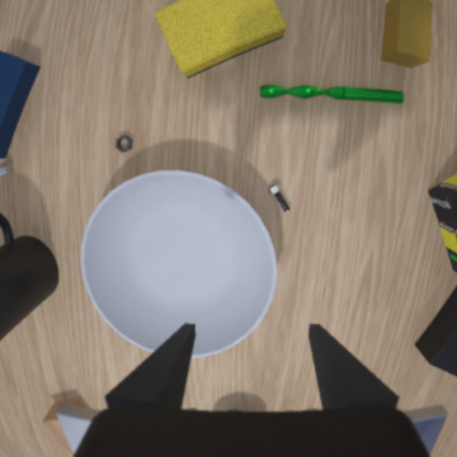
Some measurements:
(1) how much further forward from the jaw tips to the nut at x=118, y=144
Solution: 11.7 cm
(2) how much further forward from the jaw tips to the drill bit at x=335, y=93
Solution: 11.7 cm
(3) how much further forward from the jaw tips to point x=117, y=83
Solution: 12.1 cm
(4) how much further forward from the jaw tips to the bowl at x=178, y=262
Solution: 12.0 cm
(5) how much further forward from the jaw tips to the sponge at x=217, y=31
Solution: 9.4 cm
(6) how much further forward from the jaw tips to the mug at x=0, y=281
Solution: 4.0 cm
